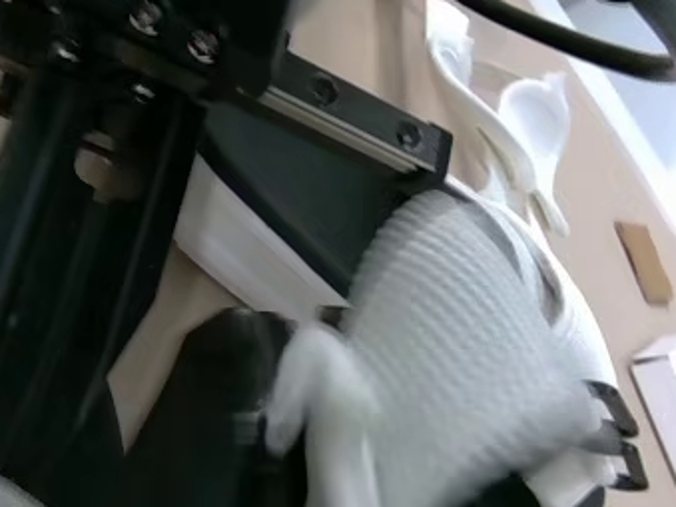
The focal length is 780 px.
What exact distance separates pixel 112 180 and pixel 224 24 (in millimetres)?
32

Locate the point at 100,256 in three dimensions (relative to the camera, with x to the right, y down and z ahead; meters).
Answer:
(-0.039, 0.001, 0.125)

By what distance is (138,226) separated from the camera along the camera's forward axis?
0.416 feet

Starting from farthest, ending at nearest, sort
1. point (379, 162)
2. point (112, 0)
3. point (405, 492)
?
point (379, 162) → point (112, 0) → point (405, 492)

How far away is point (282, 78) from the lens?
0.14 metres

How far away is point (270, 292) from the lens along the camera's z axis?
8.50 inches

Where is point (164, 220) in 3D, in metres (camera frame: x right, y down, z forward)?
(-0.029, -0.005, 0.130)

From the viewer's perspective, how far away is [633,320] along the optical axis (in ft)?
1.91

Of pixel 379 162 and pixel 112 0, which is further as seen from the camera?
pixel 379 162

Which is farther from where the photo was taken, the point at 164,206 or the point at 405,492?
the point at 164,206

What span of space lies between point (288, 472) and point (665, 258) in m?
0.74

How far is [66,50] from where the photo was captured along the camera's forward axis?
116 millimetres

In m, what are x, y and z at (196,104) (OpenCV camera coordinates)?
(-0.024, -0.025, 0.130)

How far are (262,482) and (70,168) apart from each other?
0.08m

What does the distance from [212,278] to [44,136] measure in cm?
9.7

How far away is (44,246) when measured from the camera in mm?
120

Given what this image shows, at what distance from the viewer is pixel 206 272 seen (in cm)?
21.2

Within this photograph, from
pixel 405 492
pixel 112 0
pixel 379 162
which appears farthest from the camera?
pixel 379 162

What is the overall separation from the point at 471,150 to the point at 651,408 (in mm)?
257

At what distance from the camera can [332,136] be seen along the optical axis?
0.15m

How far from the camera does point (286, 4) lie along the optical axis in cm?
12.0

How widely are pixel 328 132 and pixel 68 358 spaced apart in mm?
61
